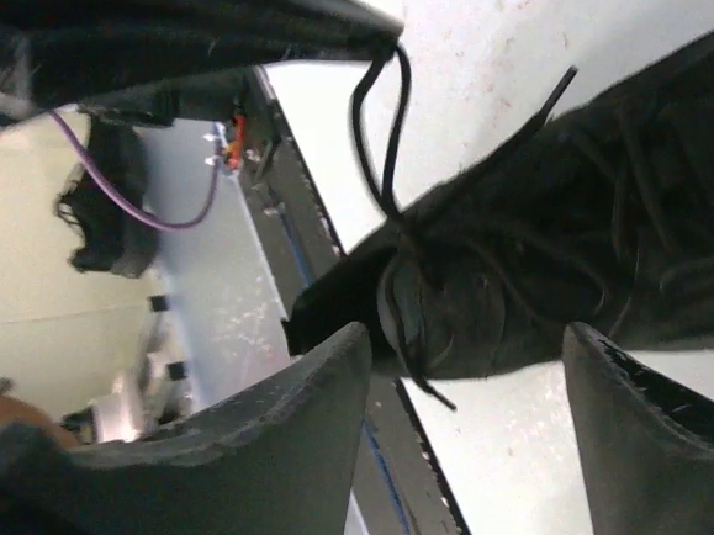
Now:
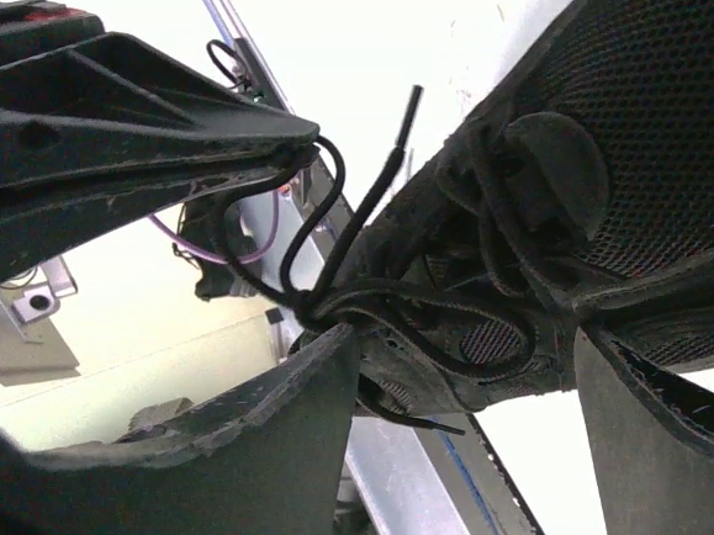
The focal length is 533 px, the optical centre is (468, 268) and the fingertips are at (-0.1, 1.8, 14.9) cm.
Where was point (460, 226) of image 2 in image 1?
[583, 187]
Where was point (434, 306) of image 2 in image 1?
[541, 253]
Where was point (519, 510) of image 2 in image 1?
[446, 511]
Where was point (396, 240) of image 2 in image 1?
[511, 189]
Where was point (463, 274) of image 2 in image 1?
[573, 229]
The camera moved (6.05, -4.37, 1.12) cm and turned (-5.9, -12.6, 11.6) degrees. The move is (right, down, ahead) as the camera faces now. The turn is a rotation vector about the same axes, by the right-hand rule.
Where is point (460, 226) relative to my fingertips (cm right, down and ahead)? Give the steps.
In image 1: (583, 187)
Lens distortion: small
With the camera's turn undone = (583, 187) rotated by (5.9, 12.6, -11.6) degrees = (691, 85)
Disparity in x = 691 − 460 = 231 px
Pixels from centre = 691 − 468 = 223 px
Depth = (focal length × move right − pixels from centre × move ahead) / disparity = (533 × 6.05 − 223 × 1.12) / 231 = (3224.65 − 249.76) / 231 = 2974.89 / 231 = 12.9 cm
Right of the camera = (x − centre x) × depth / focal length = (460 − 468) × 12.9 / 533 = -0.2 cm
Down from the camera = (y − centre y) × depth / focal length = (226 − 268) × 12.9 / 533 = -1.0 cm
Offset = (right, down, depth) − fingertips = (-0.2, -1.0, 12.9) − (-0.1, 1.8, 14.9) = (-0.1, -2.8, -2.0) cm
Would the fingertips close on that exact spot? no
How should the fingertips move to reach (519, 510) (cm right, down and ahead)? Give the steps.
In image 1: (446, 511)
Lens distortion: small
With the camera's turn undone = (446, 511) rotated by (5.9, 12.6, -11.6) degrees = (606, 440)
Disparity in x = 606 − 519 = 87 px
Pixels from centre = 606 − 468 = 138 px
Depth = (focal length × move right − pixels from centre × move ahead) / disparity = (533 × 6.05 − 138 × 1.12) / 87 = (3224.65 − 154.56) / 87 = 3070.09 / 87 = 35.3 cm
Right of the camera ≈ 3.4 cm
Down from the camera ≈ 16.2 cm
Offset = (right, down, depth) − fingertips = (3.4, 16.2, 35.3) − (-0.1, 1.8, 14.9) = (3.5, 14.4, 20.4) cm
Would the fingertips close on that exact spot? no
